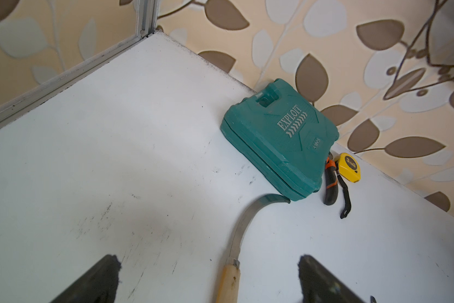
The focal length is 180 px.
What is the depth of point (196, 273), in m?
0.21
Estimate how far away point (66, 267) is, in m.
0.17
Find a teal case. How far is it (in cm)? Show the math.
Pixel: (285, 136)
Edges: (247, 98), (322, 173)
Span in pixels = sqrt((322 - 247)^2 + (173 - 98)^2) = 106 px
Actual span ≈ 17.8 cm
Depth = focal length * actual span / span in pixels = 180 * 17.8 / 106 = 30.2 cm
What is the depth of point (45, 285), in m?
0.16
